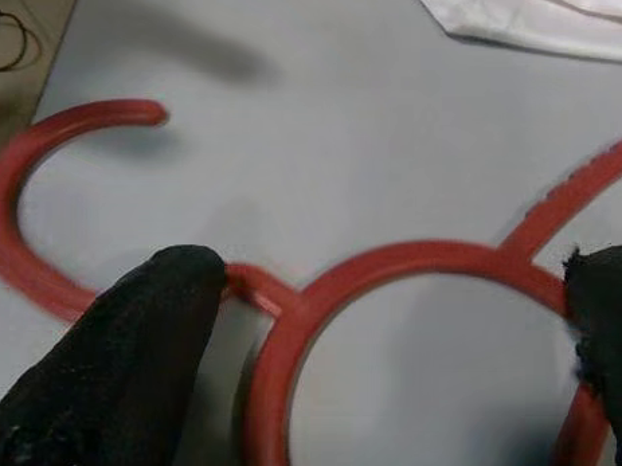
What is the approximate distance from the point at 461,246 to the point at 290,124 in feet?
0.181

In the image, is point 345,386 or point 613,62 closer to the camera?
point 345,386

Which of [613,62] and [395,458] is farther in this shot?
[613,62]

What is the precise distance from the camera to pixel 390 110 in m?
0.149

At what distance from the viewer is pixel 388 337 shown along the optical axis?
10.8cm

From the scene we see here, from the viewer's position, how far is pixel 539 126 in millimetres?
149

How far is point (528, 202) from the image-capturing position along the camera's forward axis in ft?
0.432

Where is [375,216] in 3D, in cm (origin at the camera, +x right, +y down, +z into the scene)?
(1.5, -0.4, 12.6)

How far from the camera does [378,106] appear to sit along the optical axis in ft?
0.490

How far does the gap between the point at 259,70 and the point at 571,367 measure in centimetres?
11.1

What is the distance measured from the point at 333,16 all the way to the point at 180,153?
2.95 inches

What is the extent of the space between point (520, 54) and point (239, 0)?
0.305 feet

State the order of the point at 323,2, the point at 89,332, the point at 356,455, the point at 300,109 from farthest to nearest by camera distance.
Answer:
the point at 323,2
the point at 300,109
the point at 356,455
the point at 89,332

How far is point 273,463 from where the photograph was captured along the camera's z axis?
95 mm

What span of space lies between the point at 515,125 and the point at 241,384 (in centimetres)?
10.2

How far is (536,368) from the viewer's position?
0.346 feet

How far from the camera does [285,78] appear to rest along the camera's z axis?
0.504 feet

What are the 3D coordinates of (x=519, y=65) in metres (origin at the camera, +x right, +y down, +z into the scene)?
(0.066, -0.053, 0.165)

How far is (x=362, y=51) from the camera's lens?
0.164m

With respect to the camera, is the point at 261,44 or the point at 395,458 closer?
the point at 395,458

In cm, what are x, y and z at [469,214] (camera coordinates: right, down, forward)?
(3.8, -0.5, 12.8)

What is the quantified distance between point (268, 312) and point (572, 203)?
0.081 metres

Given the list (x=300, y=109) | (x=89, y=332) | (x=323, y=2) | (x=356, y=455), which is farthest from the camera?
(x=323, y=2)
